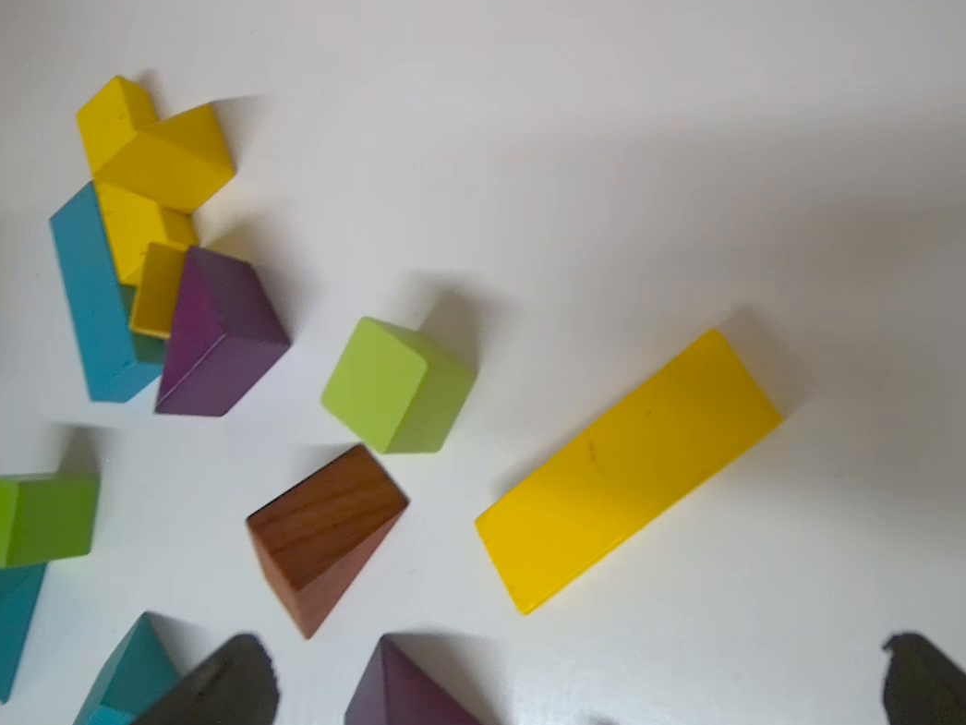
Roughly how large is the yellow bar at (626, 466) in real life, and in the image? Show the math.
Physical size ≈ 8.9 cm
Edges: (495, 566), (749, 374)
Size in the image = √((749 - 495)² + (566 - 374)²) = 318 px
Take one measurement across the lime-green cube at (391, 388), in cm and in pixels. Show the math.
Physical size ≈ 4.0 cm
Edges: (339, 362), (454, 421)
Size in the image = √((454 - 339)² + (421 - 362)²) = 129 px
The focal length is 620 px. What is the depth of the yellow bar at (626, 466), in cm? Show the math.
Depth = focal length · physical size / size in the image = 620 · 8.9 / 318 = 17.4 cm
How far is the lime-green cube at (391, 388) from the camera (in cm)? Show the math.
Depth = focal length · physical size / size in the image = 620 · 4.0 / 129 = 19.2 cm
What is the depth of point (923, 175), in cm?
17.7
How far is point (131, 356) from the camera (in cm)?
24.9
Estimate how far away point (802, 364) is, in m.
0.179
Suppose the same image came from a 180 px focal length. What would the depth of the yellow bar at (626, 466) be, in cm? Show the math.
Depth = focal length · physical size / size in the image = 180 · 8.9 / 318 = 5.0 cm
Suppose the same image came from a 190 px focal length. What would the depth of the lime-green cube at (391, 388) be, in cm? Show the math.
Depth = focal length · physical size / size in the image = 190 · 4.0 / 129 = 5.9 cm
